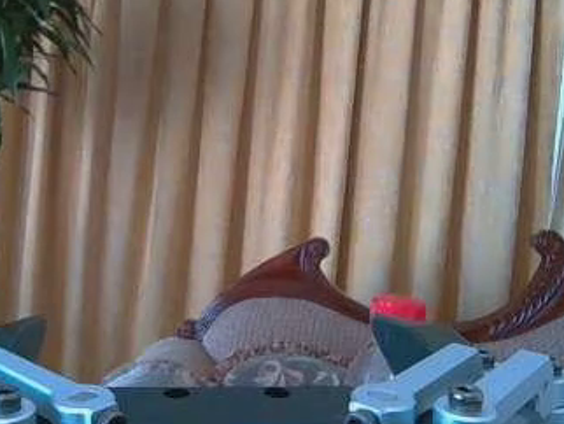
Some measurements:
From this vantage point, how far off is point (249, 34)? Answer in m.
2.377 meters.
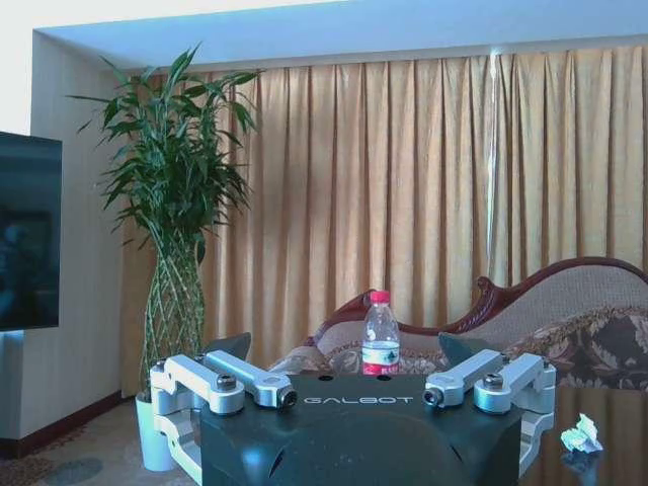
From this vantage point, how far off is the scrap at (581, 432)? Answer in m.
0.551 meters.
